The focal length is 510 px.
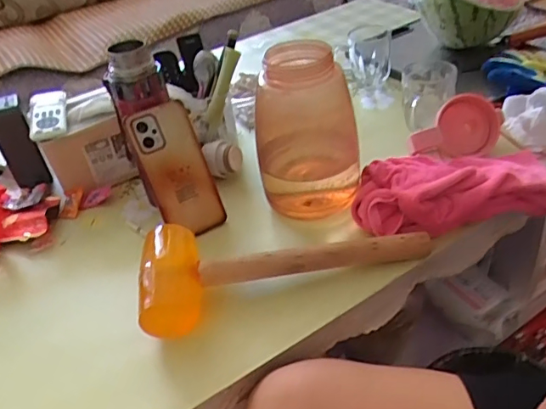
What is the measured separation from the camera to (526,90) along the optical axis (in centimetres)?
79.3

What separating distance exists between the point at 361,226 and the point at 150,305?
263 millimetres

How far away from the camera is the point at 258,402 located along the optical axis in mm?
463

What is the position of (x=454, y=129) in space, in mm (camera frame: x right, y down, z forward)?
(268, -111, 746)

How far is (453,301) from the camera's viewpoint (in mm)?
885

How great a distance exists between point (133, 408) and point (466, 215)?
403 millimetres

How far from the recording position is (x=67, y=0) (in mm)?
1790

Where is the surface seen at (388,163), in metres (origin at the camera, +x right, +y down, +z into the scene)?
(0.148, -0.053, 0.648)

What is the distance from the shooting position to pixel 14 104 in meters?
0.737

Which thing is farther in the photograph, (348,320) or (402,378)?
(348,320)

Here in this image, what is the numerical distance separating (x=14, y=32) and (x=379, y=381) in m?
1.764

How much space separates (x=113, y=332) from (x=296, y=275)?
200mm

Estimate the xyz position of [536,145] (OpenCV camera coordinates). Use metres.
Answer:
(0.375, -0.084, 0.715)

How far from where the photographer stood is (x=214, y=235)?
653 mm

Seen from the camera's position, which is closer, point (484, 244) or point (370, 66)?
point (484, 244)

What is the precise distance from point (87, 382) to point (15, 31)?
1.609 metres

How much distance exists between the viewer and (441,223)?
1.885 feet

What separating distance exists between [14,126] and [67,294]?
0.973 feet

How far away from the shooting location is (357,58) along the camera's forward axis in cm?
96.0

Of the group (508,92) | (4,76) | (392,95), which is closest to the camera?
(508,92)

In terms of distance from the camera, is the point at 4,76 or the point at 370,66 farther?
the point at 4,76

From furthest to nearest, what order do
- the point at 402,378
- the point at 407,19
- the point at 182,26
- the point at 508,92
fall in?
the point at 182,26
the point at 407,19
the point at 508,92
the point at 402,378

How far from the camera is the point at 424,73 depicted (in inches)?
31.90
